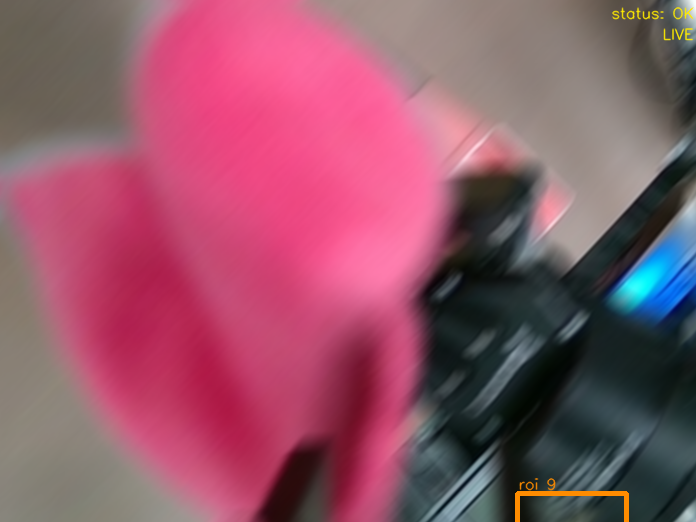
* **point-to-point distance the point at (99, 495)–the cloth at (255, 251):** 78.8 cm
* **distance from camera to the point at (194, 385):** 21.9 cm
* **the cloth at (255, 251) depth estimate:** 18.6 cm
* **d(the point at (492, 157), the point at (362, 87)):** 55.7 cm
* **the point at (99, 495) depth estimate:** 89.1 cm
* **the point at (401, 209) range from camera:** 18.5 cm
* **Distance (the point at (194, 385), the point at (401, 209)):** 7.9 cm
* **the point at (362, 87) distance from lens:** 19.5 cm
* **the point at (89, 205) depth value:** 24.1 cm
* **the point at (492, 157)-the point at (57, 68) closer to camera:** the point at (57, 68)
